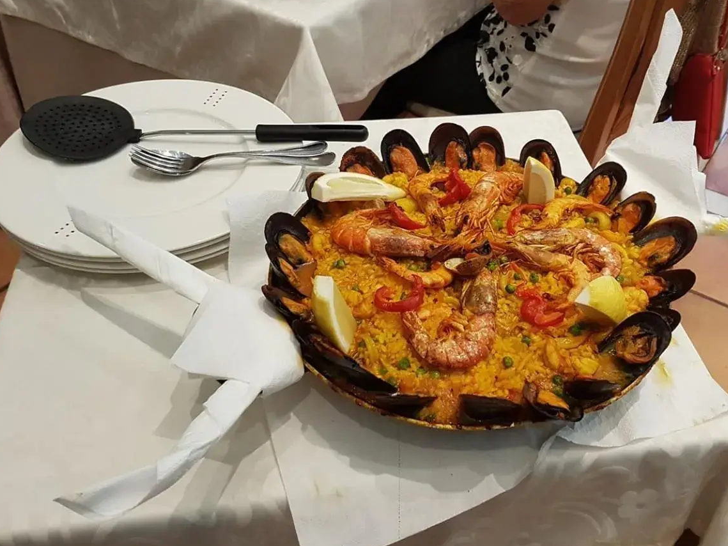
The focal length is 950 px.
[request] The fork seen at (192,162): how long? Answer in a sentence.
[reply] End to end, the fork seen at (192,162) spans about 20.2 cm.
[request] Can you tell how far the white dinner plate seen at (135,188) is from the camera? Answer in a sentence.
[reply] The white dinner plate seen at (135,188) appears at a camera distance of 92.4 cm.
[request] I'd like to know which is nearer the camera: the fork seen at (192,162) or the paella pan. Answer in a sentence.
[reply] For the fork seen at (192,162) versus the paella pan, closer to the camera is the paella pan.
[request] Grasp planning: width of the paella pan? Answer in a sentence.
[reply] The width across the paella pan works out to 35.4 cm.
